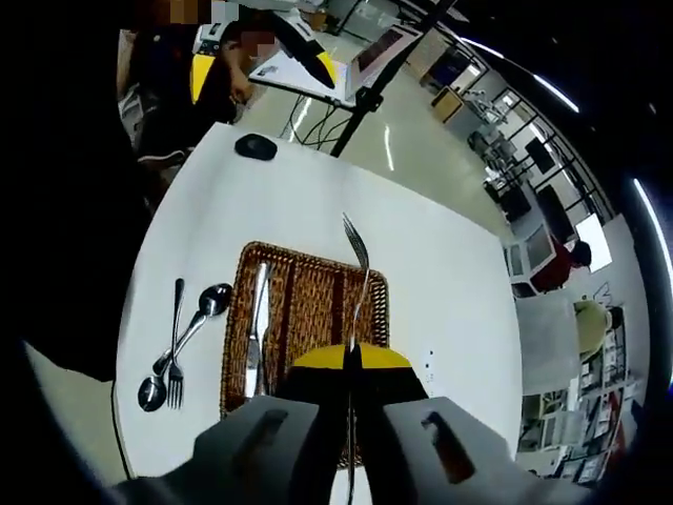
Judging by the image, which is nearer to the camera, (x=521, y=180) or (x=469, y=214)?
(x=469, y=214)

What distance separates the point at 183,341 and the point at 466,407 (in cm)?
64.6

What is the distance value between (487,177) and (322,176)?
16.250 feet

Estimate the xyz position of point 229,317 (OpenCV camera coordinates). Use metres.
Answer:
(-0.156, 0.093, 0.251)

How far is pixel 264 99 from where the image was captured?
1.816 meters

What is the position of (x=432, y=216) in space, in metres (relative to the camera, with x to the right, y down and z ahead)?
(0.267, -0.095, 0.663)

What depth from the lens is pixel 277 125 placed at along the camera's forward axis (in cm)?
172.4

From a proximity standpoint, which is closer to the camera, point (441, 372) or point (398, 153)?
point (441, 372)

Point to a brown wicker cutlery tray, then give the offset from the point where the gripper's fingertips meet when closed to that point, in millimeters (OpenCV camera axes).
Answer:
[305, 276], offset (-85, -3, 249)

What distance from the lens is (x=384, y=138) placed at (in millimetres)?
2497

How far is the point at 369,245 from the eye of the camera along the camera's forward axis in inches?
19.04

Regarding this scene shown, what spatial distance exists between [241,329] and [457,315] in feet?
1.709

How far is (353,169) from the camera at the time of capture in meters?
0.578

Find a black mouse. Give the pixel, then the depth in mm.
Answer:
[256, 146], 430 mm

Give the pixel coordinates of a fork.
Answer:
[176, 374]

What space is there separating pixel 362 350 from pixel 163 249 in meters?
0.362

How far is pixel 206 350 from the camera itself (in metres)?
0.249

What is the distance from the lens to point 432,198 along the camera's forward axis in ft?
7.772

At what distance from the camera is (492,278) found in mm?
716
